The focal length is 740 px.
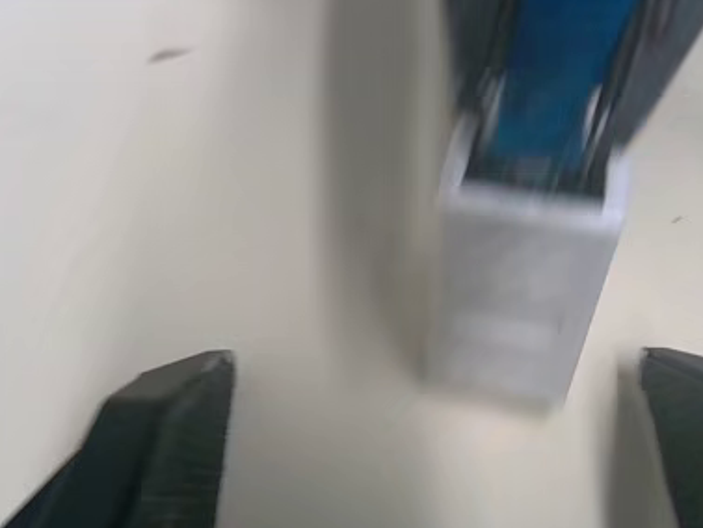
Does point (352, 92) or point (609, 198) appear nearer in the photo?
point (609, 198)

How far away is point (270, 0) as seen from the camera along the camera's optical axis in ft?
0.483

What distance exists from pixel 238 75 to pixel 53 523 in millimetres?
93

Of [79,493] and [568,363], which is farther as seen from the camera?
[568,363]

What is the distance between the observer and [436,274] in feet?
0.278

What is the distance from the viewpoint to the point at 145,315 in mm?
110

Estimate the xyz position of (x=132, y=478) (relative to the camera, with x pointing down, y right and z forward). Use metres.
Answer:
(0.020, -0.020, 0.066)

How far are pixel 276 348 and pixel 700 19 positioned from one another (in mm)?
68

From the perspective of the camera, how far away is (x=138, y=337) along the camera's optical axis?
10.8 cm

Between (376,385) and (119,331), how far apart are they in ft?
0.126

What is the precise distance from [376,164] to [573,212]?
0.178 feet

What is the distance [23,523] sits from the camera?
0.210 feet

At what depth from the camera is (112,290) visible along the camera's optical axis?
0.112 m

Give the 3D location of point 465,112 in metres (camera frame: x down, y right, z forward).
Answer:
(-0.016, 0.012, 0.077)

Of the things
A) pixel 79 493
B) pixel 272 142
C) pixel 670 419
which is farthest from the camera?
pixel 272 142

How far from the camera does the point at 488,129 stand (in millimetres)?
76

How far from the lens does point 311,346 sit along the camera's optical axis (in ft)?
0.349

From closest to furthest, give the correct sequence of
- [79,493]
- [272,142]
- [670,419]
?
1. [79,493]
2. [670,419]
3. [272,142]

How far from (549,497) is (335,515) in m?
0.028

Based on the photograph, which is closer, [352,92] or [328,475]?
[328,475]

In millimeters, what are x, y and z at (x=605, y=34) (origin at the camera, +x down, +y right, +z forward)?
(-21, 23, 66)

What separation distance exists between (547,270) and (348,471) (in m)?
0.039

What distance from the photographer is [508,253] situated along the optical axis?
0.080 m
